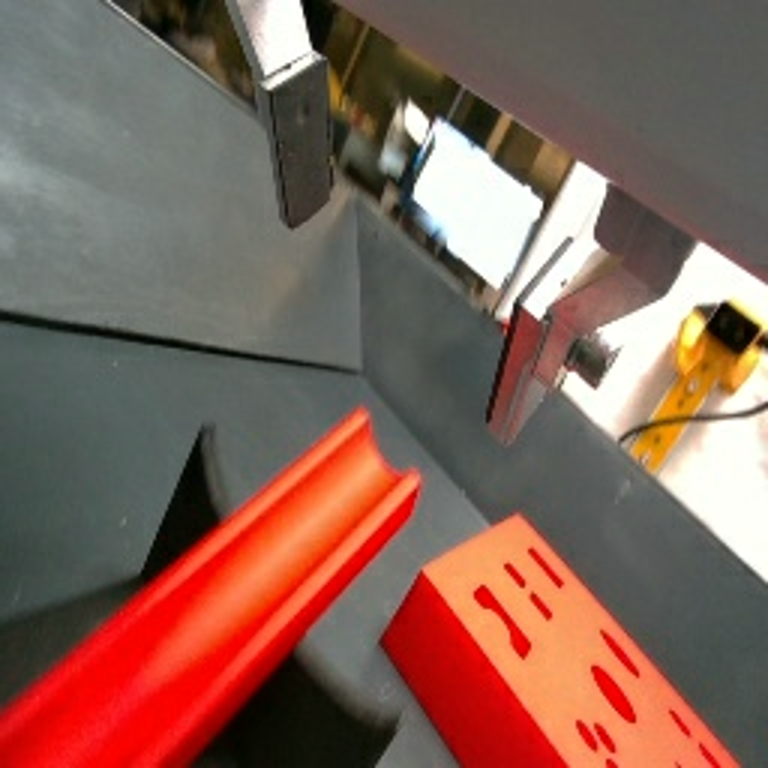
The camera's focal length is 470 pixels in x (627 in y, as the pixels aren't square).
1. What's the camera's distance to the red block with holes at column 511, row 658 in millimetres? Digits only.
276
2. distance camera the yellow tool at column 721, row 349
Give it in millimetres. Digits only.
521
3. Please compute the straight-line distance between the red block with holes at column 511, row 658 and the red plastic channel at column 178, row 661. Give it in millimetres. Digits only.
199
